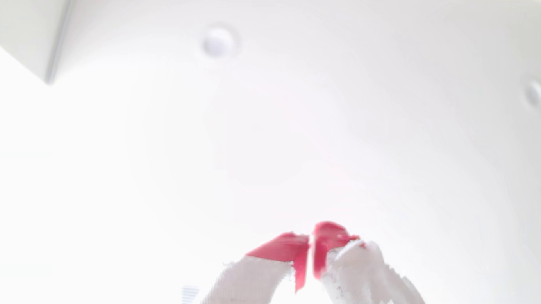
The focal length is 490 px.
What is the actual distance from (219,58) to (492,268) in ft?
1.148

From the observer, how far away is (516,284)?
0.436m

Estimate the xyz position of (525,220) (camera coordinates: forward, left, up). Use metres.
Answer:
(0.447, -0.273, -0.075)

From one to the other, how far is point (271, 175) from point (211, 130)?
0.223ft

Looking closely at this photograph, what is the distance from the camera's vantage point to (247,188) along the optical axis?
43.3cm

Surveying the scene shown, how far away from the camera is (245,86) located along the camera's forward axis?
17.62 inches

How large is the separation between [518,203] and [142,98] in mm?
399

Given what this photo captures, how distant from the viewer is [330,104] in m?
0.450

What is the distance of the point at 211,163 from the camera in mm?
434

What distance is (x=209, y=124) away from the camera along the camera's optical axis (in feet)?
1.443

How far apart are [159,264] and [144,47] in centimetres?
20.7

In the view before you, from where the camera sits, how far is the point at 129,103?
437mm

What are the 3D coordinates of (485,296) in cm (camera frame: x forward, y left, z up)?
(43.3, -22.2, -15.1)

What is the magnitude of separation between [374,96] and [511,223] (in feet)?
0.664

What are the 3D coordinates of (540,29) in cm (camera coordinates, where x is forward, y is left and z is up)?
(48.6, -33.1, 14.8)

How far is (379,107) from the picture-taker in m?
0.453

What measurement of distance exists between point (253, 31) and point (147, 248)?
0.751ft

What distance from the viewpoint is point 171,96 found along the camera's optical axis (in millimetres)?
441
